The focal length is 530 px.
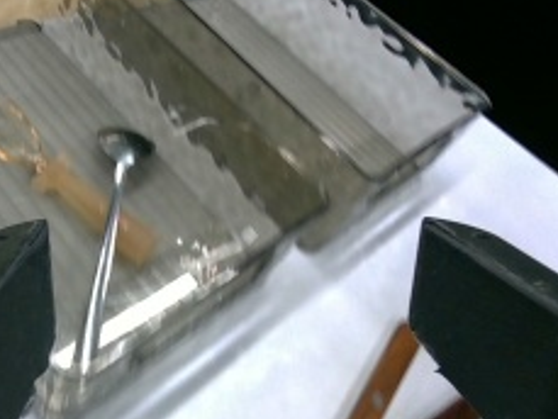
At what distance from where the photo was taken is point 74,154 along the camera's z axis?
12.15 inches

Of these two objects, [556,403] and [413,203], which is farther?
[413,203]

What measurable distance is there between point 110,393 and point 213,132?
5.81 inches

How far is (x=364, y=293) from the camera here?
338 millimetres

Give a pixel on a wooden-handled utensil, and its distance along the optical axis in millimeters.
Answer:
[79,191], 281 millimeters

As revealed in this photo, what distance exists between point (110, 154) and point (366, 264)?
177 mm

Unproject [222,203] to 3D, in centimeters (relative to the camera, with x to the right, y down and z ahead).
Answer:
(-3.4, -0.4, 31.4)

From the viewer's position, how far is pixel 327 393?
0.937ft

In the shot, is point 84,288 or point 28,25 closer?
point 84,288

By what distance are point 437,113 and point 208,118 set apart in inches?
7.55

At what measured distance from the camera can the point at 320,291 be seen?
32.6 centimetres

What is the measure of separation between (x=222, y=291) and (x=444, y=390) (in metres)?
0.168

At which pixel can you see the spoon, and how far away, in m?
(108, 242), 0.280 m

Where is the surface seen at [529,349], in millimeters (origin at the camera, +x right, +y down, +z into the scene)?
(34, 20, 80)

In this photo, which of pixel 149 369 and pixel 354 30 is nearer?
pixel 149 369

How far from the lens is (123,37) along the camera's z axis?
1.029 feet

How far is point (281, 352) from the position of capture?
0.289 metres

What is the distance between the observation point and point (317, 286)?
32.7 cm

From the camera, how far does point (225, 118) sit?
28.5 centimetres
